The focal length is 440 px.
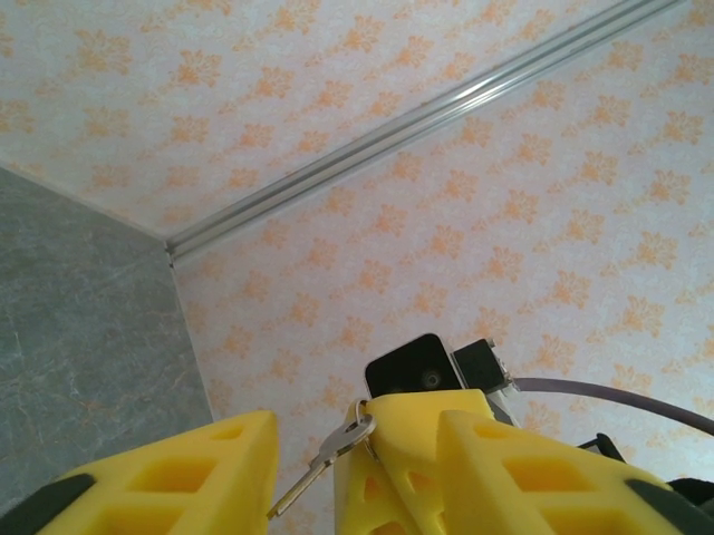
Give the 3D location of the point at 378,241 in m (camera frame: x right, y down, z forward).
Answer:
(0.043, -0.043, 0.700)

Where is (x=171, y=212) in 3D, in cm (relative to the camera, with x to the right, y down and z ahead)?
(-28.8, -9.0, 69.8)

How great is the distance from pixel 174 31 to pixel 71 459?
0.41 m

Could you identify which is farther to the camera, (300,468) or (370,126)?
(370,126)

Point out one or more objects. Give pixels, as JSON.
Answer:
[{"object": "key", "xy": [326, 453]}]

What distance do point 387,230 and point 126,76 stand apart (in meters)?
0.41

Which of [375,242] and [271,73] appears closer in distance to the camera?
[271,73]

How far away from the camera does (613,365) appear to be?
1.896ft

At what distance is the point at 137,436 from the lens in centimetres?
46.4

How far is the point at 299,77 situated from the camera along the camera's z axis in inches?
21.82

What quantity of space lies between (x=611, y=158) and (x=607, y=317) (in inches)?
9.23

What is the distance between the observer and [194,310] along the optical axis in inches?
29.62

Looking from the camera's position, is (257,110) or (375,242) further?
(375,242)

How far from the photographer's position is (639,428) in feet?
1.82

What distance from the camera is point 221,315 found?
737 millimetres

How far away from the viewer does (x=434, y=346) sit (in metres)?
0.20

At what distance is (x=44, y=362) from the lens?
0.40 metres

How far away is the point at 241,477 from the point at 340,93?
0.61 m
